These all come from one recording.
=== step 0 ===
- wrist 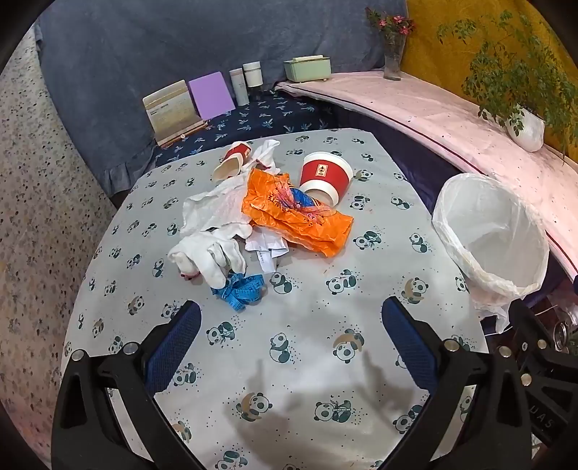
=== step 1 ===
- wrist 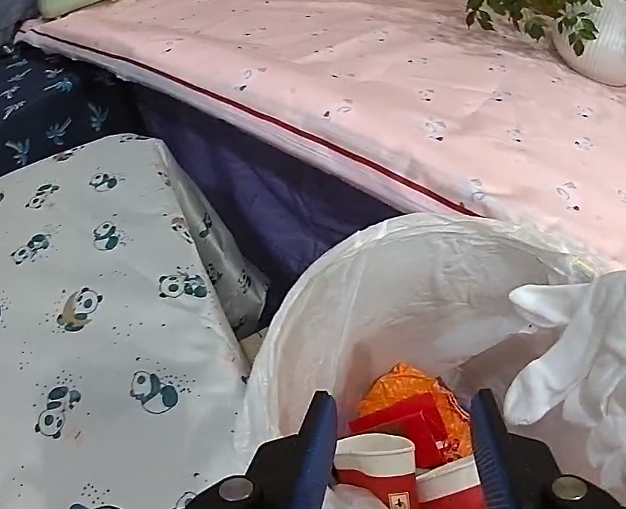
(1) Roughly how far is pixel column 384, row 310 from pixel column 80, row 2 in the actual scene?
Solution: In the real scene, pixel column 384, row 310 and pixel column 80, row 2 are separated by 32.4 inches, point to point.
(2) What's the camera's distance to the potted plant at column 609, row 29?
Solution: Relative to the camera, the potted plant at column 609, row 29 sits at a depth of 17.9 inches.
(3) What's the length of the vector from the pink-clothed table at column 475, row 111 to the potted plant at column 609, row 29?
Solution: The vector from the pink-clothed table at column 475, row 111 to the potted plant at column 609, row 29 has a length of 10.6 inches.
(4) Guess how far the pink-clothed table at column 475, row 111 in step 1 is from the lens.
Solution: The pink-clothed table at column 475, row 111 in step 1 appears at a camera distance of 16.5 inches.
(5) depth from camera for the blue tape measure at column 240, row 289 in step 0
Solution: The blue tape measure at column 240, row 289 in step 0 appears at a camera distance of 9.5 inches.
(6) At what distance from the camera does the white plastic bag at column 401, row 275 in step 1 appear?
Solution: The scene depth at the white plastic bag at column 401, row 275 in step 1 is 12.9 inches.
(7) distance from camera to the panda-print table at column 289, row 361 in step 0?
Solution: The distance from the camera to the panda-print table at column 289, row 361 in step 0 comes out to 7.9 inches.
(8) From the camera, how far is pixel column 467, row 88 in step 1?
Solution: Pixel column 467, row 88 in step 1 has a depth from the camera of 17.8 inches.
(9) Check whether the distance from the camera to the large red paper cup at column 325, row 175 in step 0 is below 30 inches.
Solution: yes
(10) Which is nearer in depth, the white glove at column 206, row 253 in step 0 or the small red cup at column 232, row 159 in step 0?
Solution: Between the white glove at column 206, row 253 in step 0 and the small red cup at column 232, row 159 in step 0, the lens is nearest to the white glove.
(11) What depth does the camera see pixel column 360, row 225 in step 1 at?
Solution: Along the camera's viewing axis, pixel column 360, row 225 in step 1 is 25.0 inches out.
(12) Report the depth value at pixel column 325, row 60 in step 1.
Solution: In camera coordinates, pixel column 325, row 60 in step 1 has a depth of 19.1 inches.
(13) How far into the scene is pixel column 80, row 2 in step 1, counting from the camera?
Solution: Pixel column 80, row 2 in step 1 is at a depth of 27.9 inches.
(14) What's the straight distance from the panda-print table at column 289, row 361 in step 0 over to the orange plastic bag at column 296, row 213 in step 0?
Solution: Measured point to point, the panda-print table at column 289, row 361 in step 0 and the orange plastic bag at column 296, row 213 in step 0 are 6.8 inches apart.
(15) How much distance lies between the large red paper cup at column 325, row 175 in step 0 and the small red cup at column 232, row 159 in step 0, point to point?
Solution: Between the large red paper cup at column 325, row 175 in step 0 and the small red cup at column 232, row 159 in step 0, the distance is 6.6 inches.
